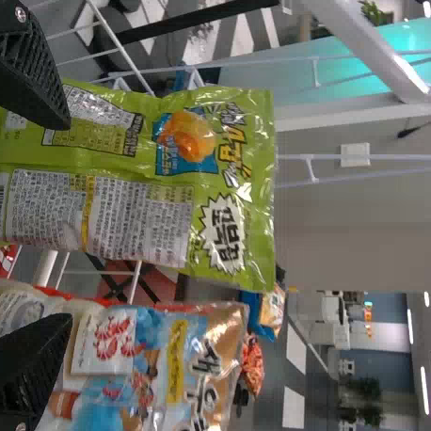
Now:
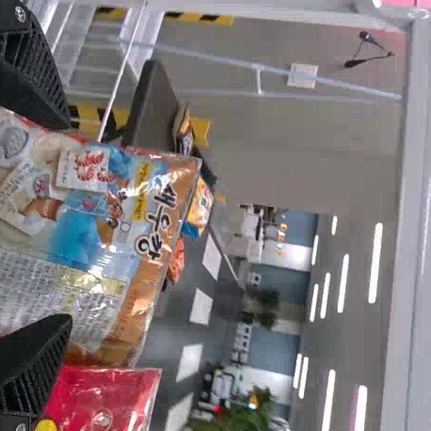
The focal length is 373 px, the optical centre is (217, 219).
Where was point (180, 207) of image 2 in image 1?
[229, 371]
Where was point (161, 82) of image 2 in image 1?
hidden
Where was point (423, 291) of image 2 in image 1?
out of view
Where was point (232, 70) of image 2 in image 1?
[283, 162]
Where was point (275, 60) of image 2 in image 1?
[324, 145]
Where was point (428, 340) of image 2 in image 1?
out of view
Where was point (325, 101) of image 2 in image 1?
[385, 174]
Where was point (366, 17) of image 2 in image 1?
[414, 102]
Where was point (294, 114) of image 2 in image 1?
[354, 193]
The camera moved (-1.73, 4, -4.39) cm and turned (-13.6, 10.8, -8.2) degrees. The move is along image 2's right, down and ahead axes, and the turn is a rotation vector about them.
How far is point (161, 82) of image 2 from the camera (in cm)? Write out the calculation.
Match in image 1: hidden, so can't triangulate
Depth ≈ 117.8 cm
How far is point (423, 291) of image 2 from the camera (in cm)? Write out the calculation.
Match in image 1: out of view, so can't triangulate
Depth ≈ 24.7 cm
